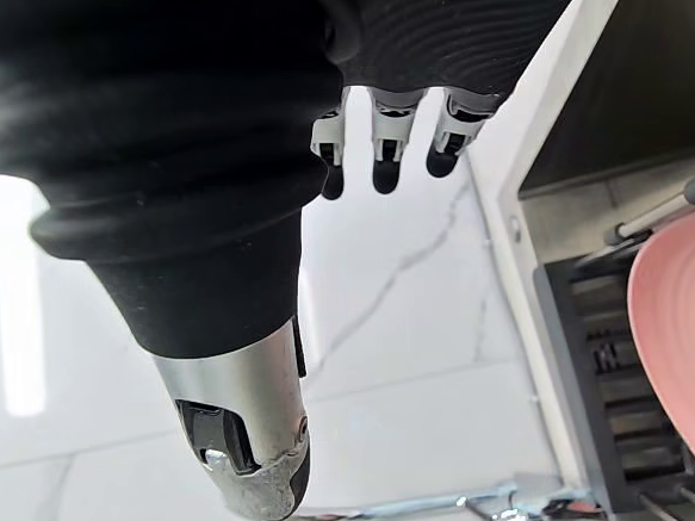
(1) Let me know the depth of point column 421, row 513. (Unit: centimetres)
Solution: 46.2
(2) Can you see whether point column 17, row 477 or point column 450, row 289 is farther from the camera?
Solution: point column 17, row 477
(3) Looking at this photo, what's the depth of point column 151, row 82? (Unit: centimetres)
Solution: 4.7
(4) How far does the camera sit from point column 666, row 53? (Unit: centimetres)
Solution: 20.6
(5) Quick one: depth of point column 426, row 459? (Unit: centimetres)
Solution: 47.3
(6) How far off is point column 421, row 513 from point column 181, row 485? (Unit: centimetres)
Solution: 35.2
(7) How far away does point column 181, row 485 sit from the point where this was shot? (Unit: centimetres)
Solution: 53.3
